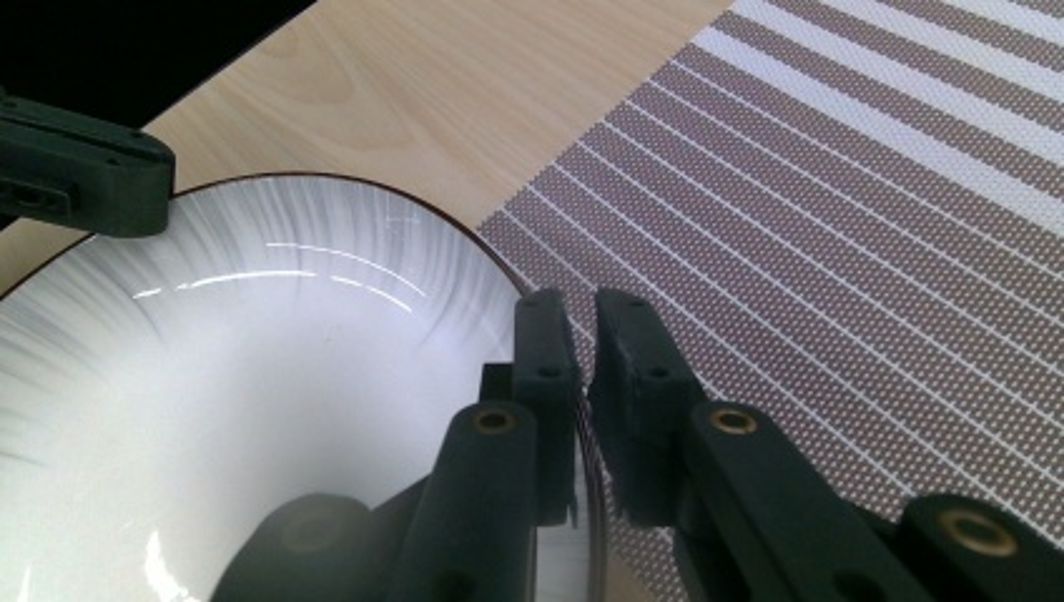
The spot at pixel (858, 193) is 0.00 meters above the table.
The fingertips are 0.05 meters off the table.
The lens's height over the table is 0.16 meters.
